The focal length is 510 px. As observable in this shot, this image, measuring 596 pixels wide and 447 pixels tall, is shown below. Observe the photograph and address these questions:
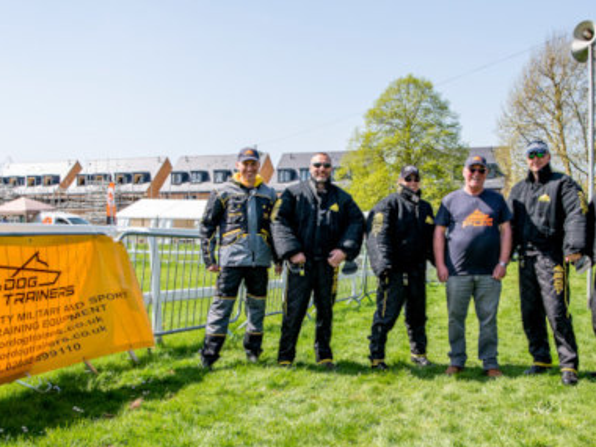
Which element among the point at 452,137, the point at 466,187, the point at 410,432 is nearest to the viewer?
the point at 410,432

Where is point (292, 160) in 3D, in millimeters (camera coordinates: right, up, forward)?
(-634, 8254, 67399)

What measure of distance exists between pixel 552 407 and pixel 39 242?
14.9 feet

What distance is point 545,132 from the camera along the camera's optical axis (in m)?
25.8

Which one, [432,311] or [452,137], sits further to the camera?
[452,137]

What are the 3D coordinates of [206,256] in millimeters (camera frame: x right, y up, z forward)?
(-978, -358, 5479)

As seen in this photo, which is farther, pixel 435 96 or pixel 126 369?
pixel 435 96

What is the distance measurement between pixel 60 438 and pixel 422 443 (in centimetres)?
244

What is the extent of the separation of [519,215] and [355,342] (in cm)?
268

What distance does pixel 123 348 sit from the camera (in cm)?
505

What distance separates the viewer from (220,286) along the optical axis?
5.28 m

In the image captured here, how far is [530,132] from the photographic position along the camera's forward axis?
1026 inches

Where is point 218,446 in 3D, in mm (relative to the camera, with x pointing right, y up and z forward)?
(-521, -1479, 3343)

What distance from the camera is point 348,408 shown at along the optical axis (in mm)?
4032

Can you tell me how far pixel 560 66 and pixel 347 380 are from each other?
84.5 ft

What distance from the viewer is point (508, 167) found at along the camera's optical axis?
27069 mm

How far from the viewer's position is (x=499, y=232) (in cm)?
509

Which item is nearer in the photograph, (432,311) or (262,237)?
(262,237)

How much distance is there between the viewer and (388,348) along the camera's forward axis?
619 centimetres

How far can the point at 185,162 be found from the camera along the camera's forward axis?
72.2m

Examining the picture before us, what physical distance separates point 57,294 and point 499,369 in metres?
4.31

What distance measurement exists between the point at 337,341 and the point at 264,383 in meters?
2.18

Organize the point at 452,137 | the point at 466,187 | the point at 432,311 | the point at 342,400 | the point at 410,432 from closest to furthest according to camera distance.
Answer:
the point at 410,432, the point at 342,400, the point at 466,187, the point at 432,311, the point at 452,137
